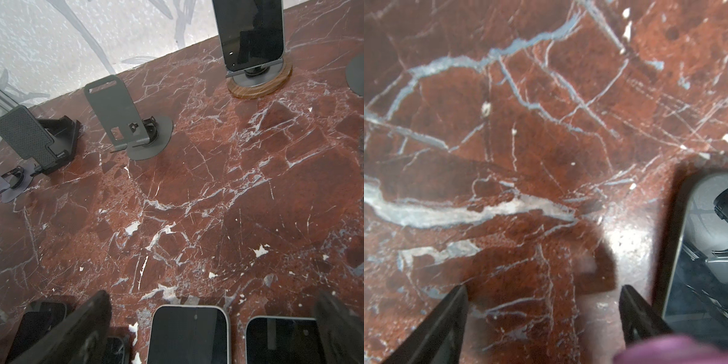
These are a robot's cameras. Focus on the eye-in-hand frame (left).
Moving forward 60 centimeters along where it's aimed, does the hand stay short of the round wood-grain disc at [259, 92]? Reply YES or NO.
NO

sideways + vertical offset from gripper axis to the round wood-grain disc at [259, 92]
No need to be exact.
7 centimeters right, 7 centimeters up

